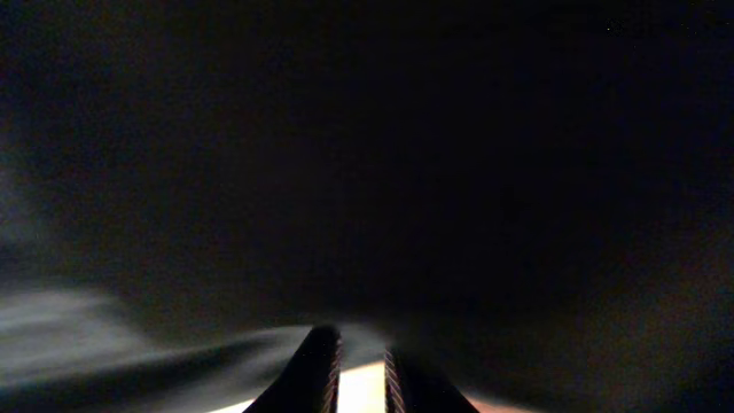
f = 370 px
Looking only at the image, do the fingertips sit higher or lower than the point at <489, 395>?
Higher
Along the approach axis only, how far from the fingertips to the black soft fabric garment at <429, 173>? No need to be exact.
2 cm
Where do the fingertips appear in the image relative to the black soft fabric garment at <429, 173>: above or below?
Below
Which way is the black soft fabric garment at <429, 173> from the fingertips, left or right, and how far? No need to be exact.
Right by 2 cm
